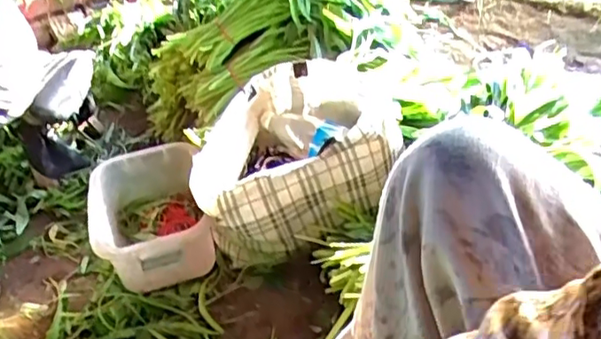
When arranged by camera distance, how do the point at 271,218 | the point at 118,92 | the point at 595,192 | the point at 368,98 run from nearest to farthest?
the point at 595,192
the point at 271,218
the point at 368,98
the point at 118,92

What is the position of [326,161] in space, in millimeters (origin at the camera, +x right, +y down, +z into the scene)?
(36, -12, 821)

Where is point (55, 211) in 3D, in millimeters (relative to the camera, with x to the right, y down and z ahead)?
(-460, 79, 1123)

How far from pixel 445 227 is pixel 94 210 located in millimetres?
699

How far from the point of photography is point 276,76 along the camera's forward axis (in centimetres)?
96.6

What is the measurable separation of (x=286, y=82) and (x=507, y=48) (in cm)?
67.1

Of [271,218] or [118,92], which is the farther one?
[118,92]

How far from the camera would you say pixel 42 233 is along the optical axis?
108.3 cm

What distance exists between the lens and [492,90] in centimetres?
72.9

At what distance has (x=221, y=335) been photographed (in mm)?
873

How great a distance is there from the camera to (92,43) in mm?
1565

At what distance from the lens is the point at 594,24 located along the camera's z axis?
4.720 ft

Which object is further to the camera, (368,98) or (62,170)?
(62,170)

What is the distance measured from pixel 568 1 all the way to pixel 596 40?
0.115 m

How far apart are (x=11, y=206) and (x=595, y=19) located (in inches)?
53.83

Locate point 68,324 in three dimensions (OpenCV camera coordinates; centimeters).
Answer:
(-34.7, 23.2, 89.6)

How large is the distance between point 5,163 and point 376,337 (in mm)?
926

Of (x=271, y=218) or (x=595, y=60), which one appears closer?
(x=271, y=218)

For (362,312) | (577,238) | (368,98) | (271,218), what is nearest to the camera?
(577,238)

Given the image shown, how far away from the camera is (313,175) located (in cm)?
83.3

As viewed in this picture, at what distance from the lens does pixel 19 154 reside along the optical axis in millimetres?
1148

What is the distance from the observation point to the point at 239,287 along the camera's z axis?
36.90 inches

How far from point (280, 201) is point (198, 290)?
21.2 cm
